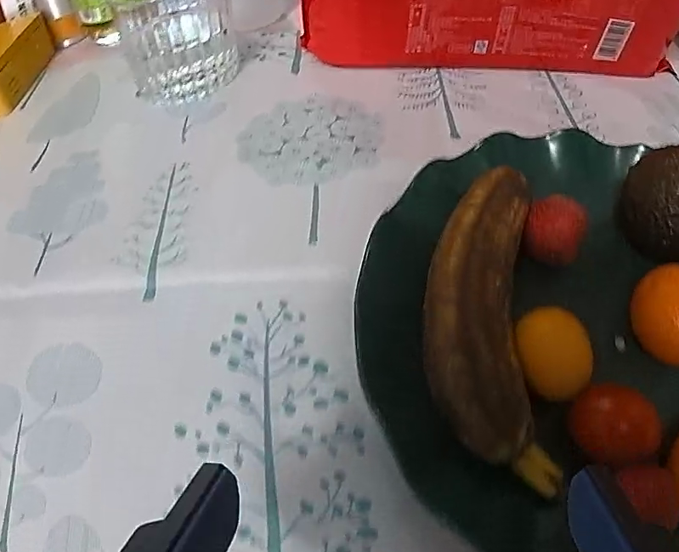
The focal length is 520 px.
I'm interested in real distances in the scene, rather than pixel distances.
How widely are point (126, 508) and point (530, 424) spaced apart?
0.537ft

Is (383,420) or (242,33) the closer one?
(383,420)

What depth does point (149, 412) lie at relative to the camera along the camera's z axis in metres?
0.210

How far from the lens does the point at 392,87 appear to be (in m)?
0.335

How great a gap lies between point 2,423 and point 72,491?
0.186ft

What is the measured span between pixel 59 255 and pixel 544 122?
0.306 m

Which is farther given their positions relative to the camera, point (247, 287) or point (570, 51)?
point (570, 51)

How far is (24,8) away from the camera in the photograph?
0.400 metres

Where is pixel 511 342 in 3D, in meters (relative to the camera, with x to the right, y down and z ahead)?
(0.065, 0.024, 0.189)

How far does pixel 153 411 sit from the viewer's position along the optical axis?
21.1cm

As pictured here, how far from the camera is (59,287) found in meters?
0.252

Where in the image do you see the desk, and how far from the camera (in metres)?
(76, 288), 0.251 metres

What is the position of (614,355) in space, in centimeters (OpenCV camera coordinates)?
(12.2, 3.3, 20.7)

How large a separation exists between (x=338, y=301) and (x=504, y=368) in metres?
0.086

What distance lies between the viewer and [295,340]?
227mm

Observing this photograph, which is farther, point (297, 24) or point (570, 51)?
point (297, 24)

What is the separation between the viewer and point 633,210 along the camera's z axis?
0.222 m

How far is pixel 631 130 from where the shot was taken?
310 mm
